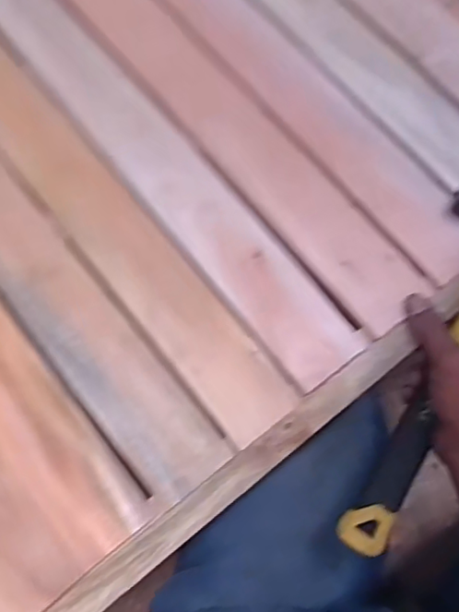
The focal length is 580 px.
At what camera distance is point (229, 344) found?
0.503m

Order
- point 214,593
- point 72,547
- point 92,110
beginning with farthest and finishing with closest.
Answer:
point 92,110 → point 214,593 → point 72,547

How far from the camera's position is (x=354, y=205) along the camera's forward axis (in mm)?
548

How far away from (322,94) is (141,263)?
24.7cm

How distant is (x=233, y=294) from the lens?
1.700ft

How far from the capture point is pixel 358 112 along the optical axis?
0.591m

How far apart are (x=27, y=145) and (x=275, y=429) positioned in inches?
13.97

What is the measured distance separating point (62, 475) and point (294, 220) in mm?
298

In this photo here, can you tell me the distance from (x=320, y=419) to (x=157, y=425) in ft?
0.446

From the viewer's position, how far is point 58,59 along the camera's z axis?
60.3cm

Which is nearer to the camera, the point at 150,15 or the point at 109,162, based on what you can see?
the point at 109,162

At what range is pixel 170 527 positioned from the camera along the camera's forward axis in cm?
45.4

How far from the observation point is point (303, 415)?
18.99 inches

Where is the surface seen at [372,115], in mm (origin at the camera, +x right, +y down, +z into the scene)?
(143, -188, 592)

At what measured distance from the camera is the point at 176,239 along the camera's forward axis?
0.535 m

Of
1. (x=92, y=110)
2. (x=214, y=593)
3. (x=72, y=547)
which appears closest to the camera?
(x=72, y=547)

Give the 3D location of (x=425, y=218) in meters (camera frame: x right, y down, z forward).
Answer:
(0.181, -0.080, 0.546)

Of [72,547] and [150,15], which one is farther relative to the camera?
[150,15]

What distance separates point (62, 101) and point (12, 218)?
13.6 cm

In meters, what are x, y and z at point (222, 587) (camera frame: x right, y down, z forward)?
(-0.006, 0.257, 0.522)

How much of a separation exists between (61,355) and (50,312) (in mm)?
41

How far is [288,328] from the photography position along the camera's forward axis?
0.507 metres
